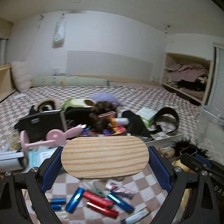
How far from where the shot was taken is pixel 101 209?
0.17m

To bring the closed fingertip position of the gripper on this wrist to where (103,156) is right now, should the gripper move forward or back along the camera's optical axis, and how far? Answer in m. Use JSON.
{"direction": "back", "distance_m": 0.036}

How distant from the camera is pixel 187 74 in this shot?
103.6 cm

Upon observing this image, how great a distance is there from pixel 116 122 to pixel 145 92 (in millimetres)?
843

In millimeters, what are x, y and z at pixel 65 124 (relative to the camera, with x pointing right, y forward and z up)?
(-174, 371, -45)

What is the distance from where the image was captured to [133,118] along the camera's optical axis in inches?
20.22

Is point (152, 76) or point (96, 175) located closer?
point (96, 175)

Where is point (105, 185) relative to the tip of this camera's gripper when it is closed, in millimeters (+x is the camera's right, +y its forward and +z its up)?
(-4, 104, -152)

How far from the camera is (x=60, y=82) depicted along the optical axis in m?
1.01

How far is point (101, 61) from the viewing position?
1.16 meters

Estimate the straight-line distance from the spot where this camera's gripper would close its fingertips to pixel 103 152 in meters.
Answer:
0.03

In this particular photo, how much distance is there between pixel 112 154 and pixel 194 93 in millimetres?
1475

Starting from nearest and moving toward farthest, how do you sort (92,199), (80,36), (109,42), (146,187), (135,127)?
(92,199), (146,187), (135,127), (80,36), (109,42)

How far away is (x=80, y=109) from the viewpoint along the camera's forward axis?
1.385 feet

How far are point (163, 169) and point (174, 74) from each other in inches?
61.19

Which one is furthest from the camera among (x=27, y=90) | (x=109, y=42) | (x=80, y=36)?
(x=109, y=42)

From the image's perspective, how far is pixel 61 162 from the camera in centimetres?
8.4

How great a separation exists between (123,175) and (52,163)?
66 millimetres

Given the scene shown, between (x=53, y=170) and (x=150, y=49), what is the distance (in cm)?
162.1

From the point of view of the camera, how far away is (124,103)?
79.7 centimetres

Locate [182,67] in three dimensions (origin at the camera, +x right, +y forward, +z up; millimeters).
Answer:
(958, 1111, 613)

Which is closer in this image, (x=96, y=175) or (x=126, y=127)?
(x=96, y=175)

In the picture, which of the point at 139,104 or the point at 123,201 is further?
the point at 139,104

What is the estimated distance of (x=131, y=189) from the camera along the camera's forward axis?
23.2 centimetres

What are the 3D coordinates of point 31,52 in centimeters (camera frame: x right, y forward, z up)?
(-91.4, 82.0, 72.6)

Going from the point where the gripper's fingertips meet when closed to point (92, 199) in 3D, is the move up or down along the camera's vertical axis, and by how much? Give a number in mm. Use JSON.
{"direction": "down", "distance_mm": 168}

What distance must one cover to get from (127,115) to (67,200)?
18.37 inches
